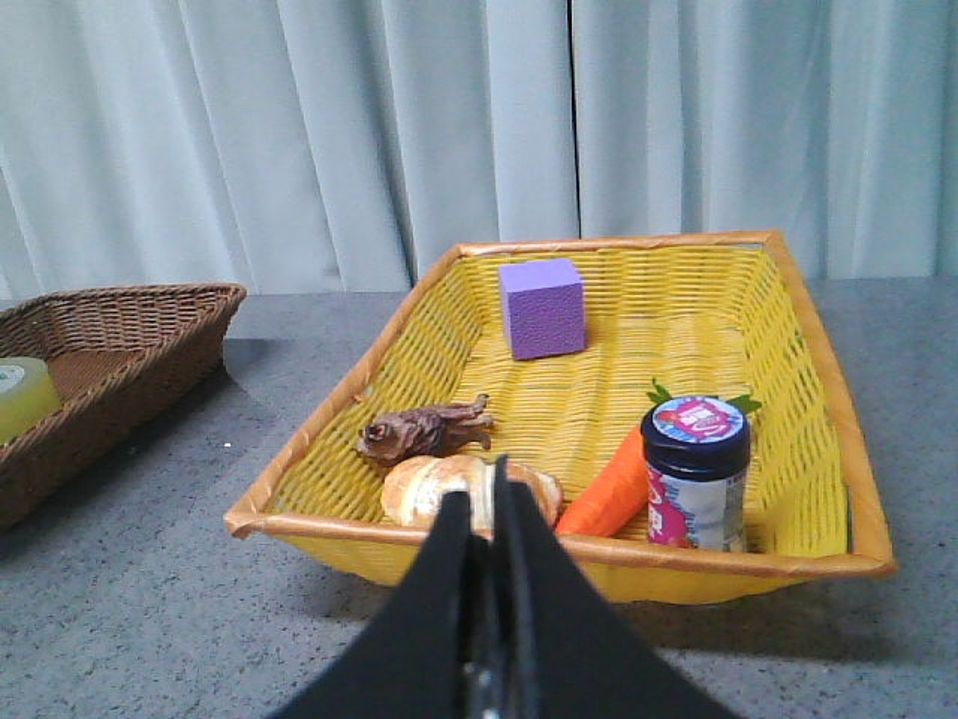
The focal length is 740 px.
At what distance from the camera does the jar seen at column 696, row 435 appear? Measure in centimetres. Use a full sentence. The camera sees the jar seen at column 696, row 435 at a depth of 33.2cm.
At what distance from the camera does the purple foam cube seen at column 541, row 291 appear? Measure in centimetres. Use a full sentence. The camera sees the purple foam cube seen at column 541, row 291 at a depth of 56.7cm.
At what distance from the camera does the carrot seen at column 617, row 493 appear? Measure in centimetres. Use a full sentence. The camera sees the carrot seen at column 617, row 493 at a depth of 38.4cm.
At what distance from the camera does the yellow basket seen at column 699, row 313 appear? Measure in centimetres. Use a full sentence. The camera sees the yellow basket seen at column 699, row 313 at a depth of 62.9cm.
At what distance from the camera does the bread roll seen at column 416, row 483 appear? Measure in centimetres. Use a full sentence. The camera sees the bread roll seen at column 416, row 483 at a depth of 37.7cm.
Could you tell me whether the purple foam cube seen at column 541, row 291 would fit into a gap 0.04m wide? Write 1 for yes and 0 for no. 0
